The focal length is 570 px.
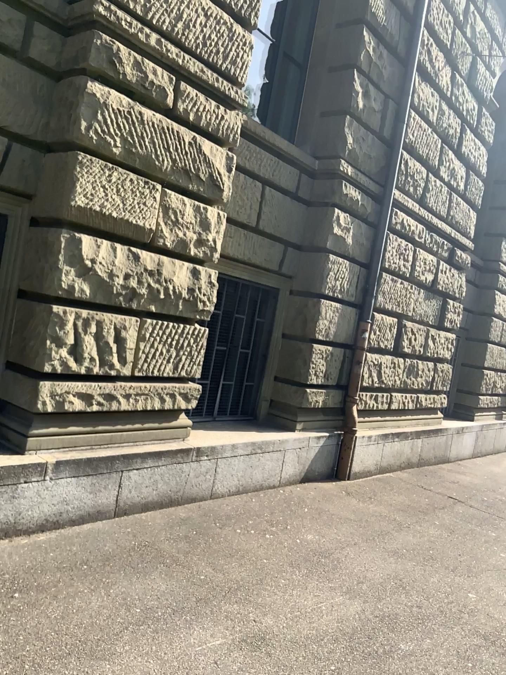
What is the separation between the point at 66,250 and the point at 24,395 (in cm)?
103

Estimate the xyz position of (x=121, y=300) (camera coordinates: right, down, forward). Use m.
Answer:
(-0.96, -0.22, 4.16)

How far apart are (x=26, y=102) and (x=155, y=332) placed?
1.84 metres

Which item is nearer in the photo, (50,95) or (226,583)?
(226,583)

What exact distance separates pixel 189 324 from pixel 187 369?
38cm

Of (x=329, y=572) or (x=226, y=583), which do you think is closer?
(x=226, y=583)

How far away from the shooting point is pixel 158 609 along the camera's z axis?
3076 mm

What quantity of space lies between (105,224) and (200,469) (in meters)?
2.22

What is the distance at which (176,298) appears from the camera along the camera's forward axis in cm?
457

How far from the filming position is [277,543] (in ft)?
14.3

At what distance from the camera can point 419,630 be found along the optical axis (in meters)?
3.48

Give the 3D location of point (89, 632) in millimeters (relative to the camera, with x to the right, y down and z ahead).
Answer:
(-787, 1466, 2738)

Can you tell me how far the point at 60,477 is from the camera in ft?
12.5

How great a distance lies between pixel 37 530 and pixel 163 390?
4.56 feet

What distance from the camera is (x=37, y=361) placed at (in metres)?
3.90

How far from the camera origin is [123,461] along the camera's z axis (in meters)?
4.24

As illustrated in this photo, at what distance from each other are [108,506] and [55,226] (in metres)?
2.04

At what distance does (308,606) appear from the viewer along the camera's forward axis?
138 inches

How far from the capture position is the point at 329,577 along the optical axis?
13.1 ft

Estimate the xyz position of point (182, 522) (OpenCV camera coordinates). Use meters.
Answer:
(-0.54, 1.47, 4.34)
